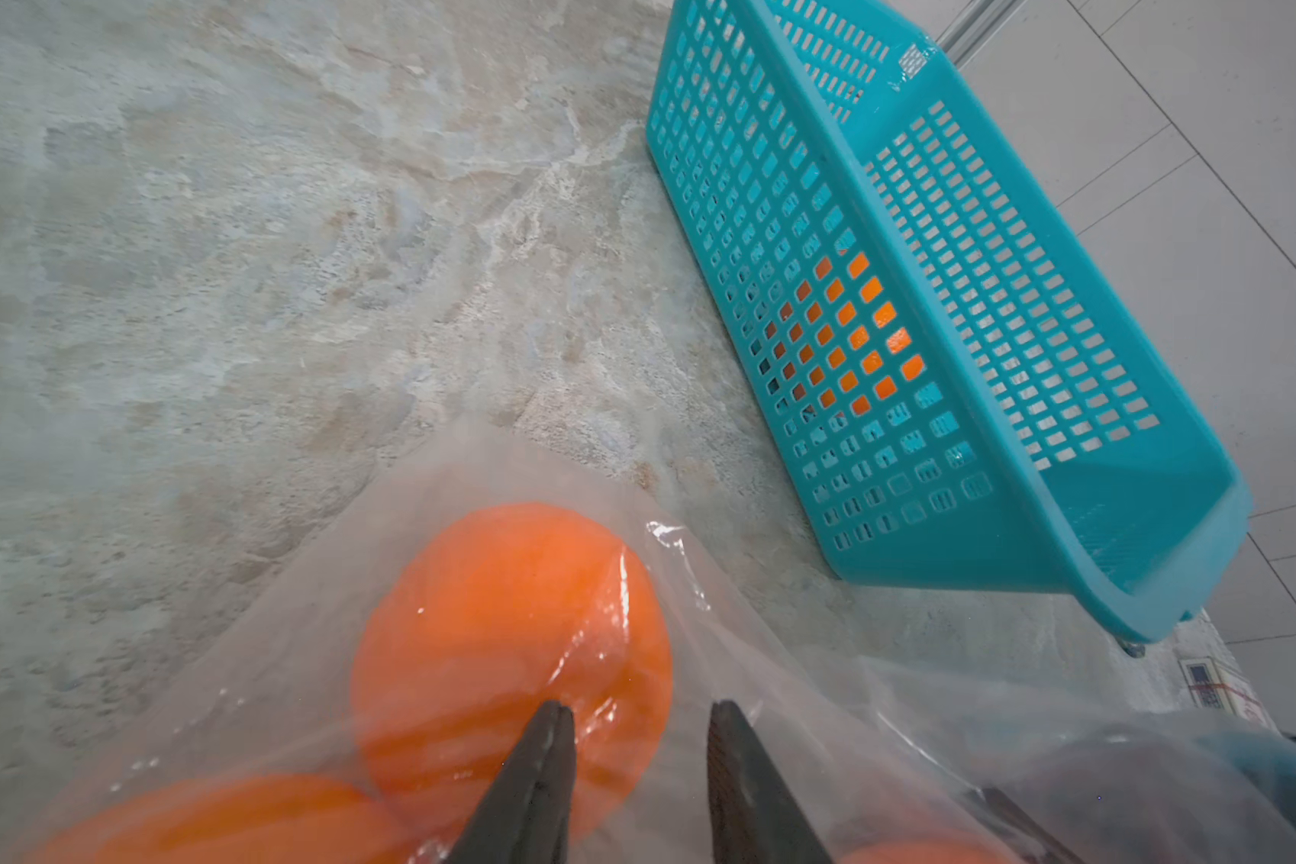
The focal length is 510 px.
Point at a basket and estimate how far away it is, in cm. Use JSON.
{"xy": [1003, 452], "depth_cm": 15.0}
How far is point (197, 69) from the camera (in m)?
0.191
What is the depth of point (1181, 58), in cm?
47.0
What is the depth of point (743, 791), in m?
0.069
